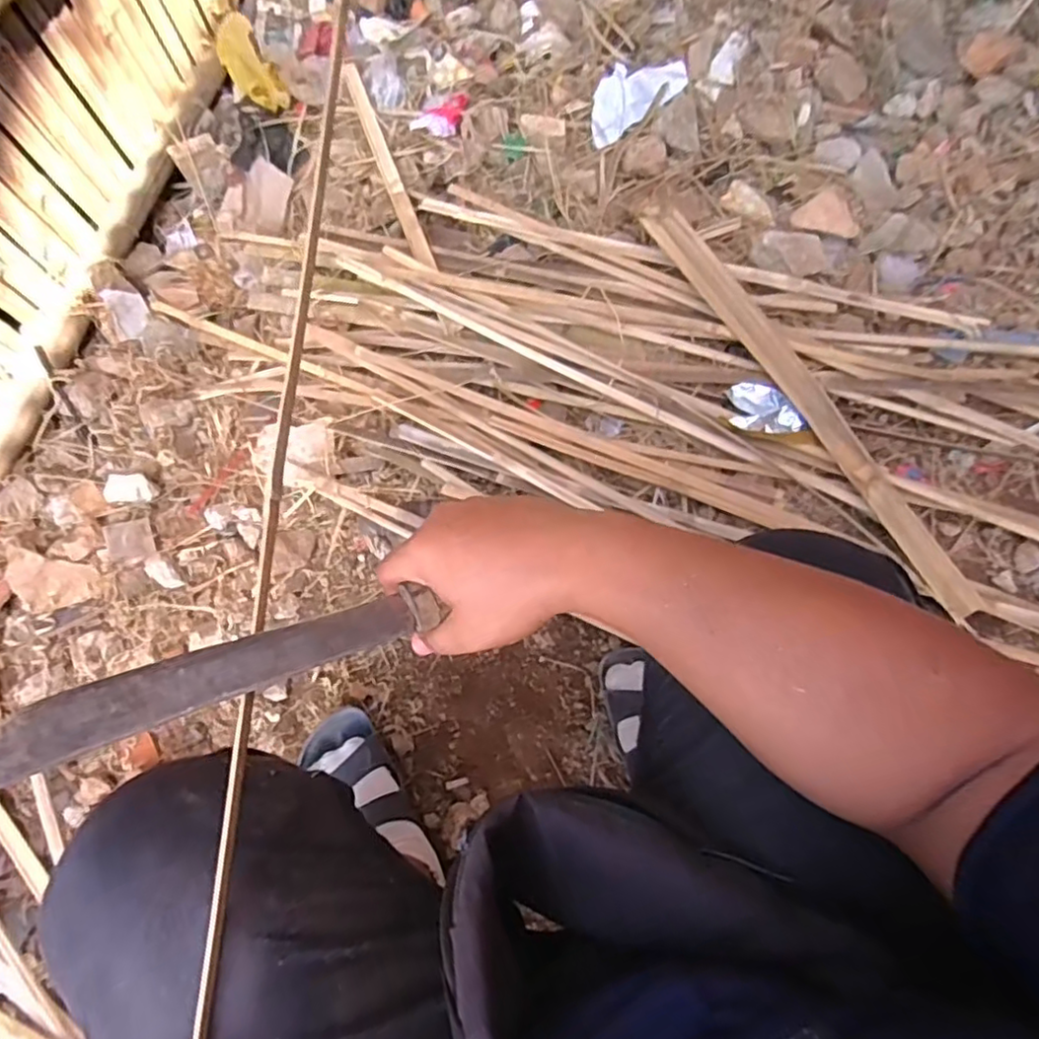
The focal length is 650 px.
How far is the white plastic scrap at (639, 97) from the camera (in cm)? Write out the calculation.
Edges: (591, 133), (683, 62)
True span ≈ 18.2 cm
Span in pixels = sqrt((683 - 591)^2 + (133 - 62)^2) = 116 px
Depth = focal length * true span / span in pixels = 650 * 18.2 / 116 = 102.0 cm
